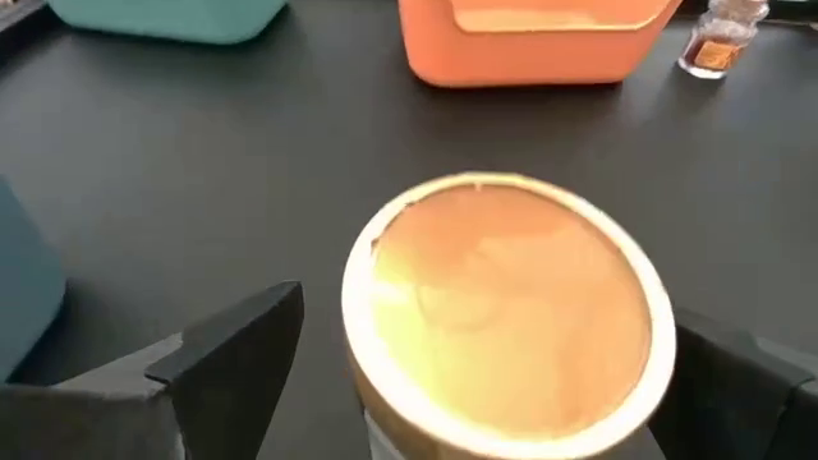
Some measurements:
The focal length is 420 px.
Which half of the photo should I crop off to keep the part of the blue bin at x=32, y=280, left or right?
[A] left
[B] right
B
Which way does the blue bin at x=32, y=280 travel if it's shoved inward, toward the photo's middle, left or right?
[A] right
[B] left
A
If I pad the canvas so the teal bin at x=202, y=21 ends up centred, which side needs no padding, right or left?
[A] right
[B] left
A
